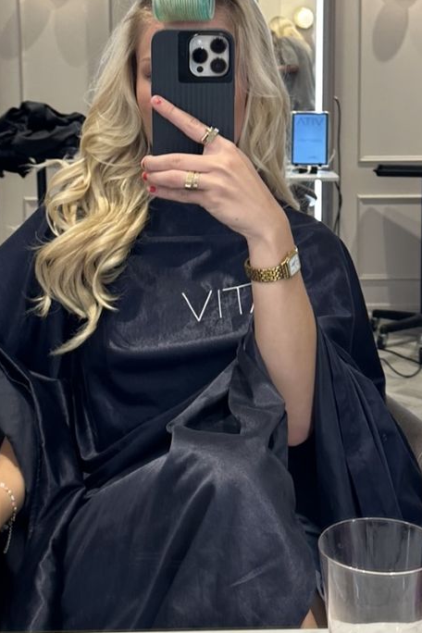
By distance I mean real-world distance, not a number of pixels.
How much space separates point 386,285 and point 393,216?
332 millimetres

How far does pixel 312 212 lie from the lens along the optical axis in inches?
167

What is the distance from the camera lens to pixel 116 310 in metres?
1.32

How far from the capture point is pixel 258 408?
3.69 ft

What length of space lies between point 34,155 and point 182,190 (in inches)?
112

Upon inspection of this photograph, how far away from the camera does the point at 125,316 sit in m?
1.33

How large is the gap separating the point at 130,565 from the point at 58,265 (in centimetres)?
44

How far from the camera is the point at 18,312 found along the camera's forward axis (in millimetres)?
1341

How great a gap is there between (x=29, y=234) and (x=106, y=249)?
14 centimetres

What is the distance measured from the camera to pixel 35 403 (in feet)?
4.19

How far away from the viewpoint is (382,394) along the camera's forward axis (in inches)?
52.5

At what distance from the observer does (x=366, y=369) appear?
1368 millimetres

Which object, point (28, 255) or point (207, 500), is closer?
point (207, 500)

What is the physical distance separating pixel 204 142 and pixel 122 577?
0.50 metres

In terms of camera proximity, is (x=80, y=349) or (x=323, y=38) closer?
(x=80, y=349)

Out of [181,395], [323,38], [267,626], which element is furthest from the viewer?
[323,38]

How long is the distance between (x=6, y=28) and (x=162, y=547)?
3.57 metres

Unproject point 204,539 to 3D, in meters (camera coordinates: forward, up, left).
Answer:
(1.04, -0.24, 0.01)

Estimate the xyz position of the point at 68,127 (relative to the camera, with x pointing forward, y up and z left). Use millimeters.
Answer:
(3819, 768, 577)

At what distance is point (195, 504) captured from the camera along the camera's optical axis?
3.40 feet

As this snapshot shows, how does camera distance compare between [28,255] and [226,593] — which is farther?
[28,255]

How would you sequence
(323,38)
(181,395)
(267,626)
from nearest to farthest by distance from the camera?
(267,626) → (181,395) → (323,38)

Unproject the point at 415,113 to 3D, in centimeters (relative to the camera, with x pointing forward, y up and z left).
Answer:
(438, 94, -94)
